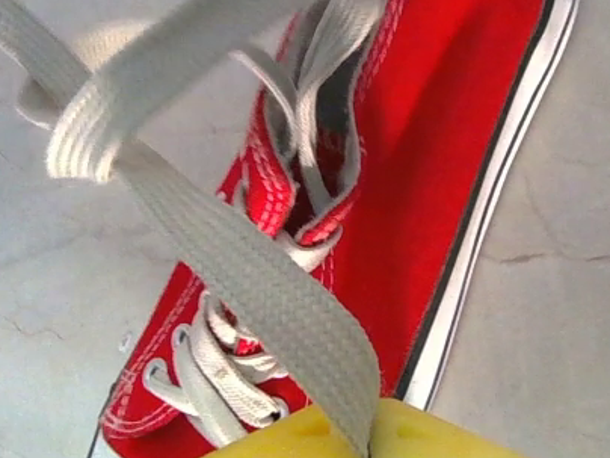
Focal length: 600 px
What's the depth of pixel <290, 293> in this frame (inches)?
Depth: 3.2 inches.

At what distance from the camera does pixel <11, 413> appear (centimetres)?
27.8 centimetres from the camera.

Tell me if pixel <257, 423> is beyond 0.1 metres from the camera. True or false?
True.

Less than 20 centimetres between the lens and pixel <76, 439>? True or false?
False.

